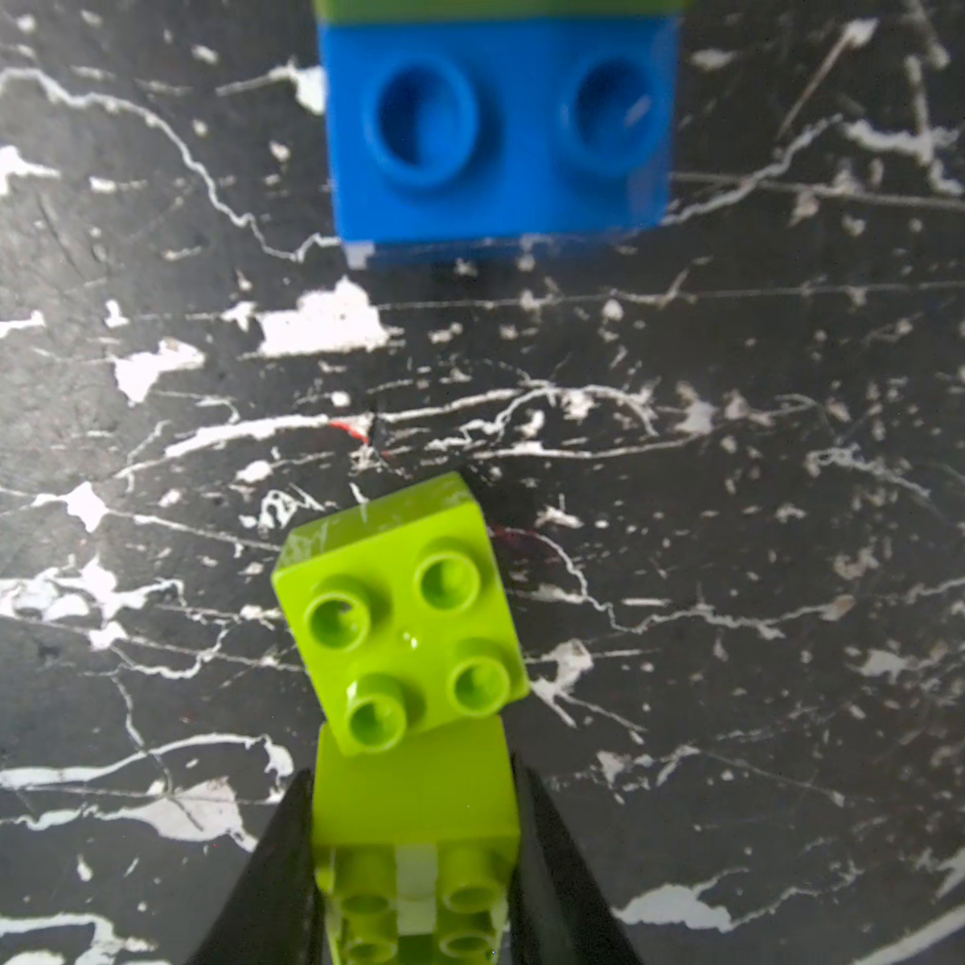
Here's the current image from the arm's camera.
Question: Compute the up-down displacement of the lime-green brick at x=388, y=585 from the gripper's pointing axis in the gripper frame. [centimeters] Reply in plain English.
Answer: Move 4.3 centimetres up.

Question: Which one is less far from the gripper tips: the blue brick at x=494, y=125 or the square lime brick at x=414, y=832? Reply in plain English.
Answer: The square lime brick is the nearer one.

Question: sideways offset the lime-green brick at x=388, y=585 vs gripper
[centimeters] Reply in plain English.
Answer: For the lime-green brick at x=388, y=585: 0.5 centimetres left.

